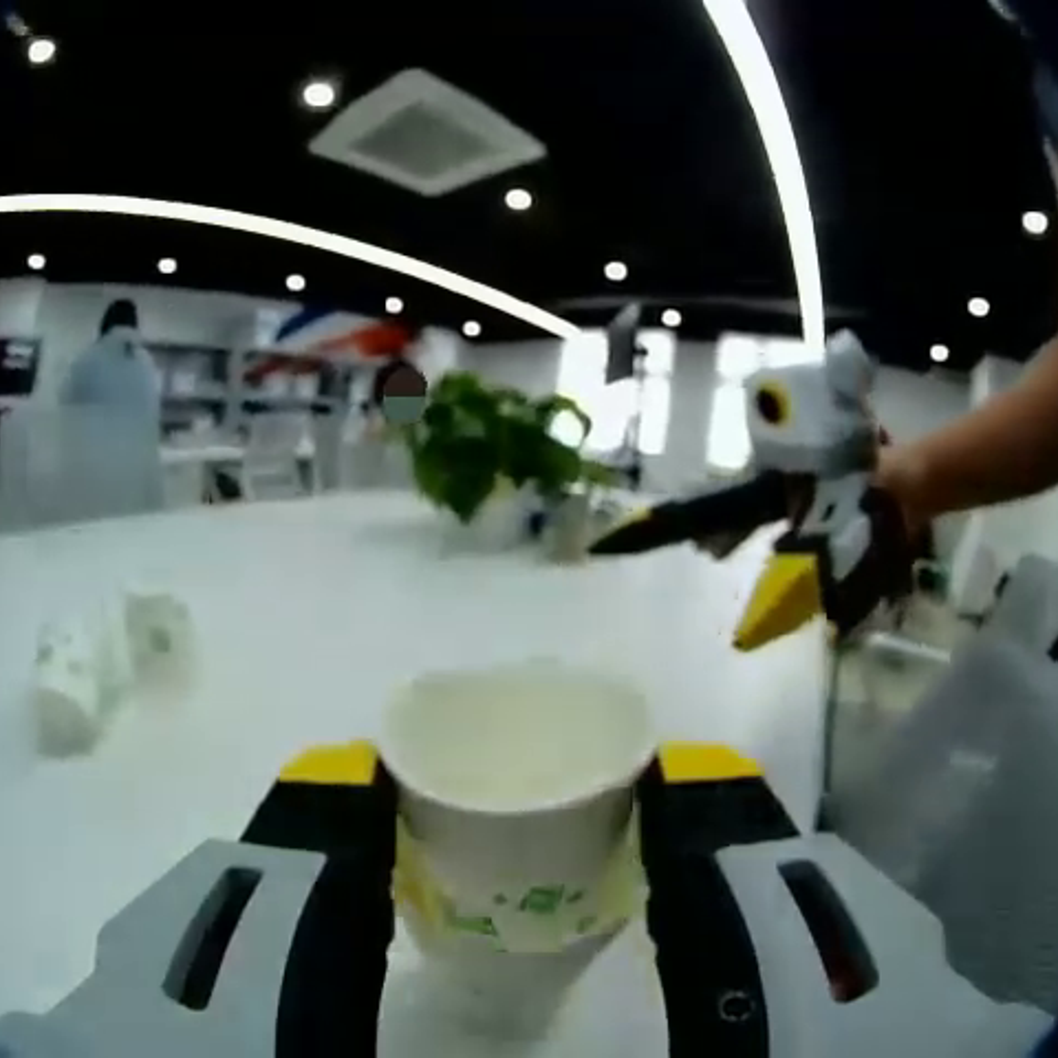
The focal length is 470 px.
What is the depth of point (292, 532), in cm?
79.6
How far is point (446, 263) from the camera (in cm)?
435.5
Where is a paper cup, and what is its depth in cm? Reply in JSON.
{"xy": [516, 847], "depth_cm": 7.4}
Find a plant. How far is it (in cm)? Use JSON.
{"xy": [479, 435], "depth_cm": 69.0}
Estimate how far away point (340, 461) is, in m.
1.78
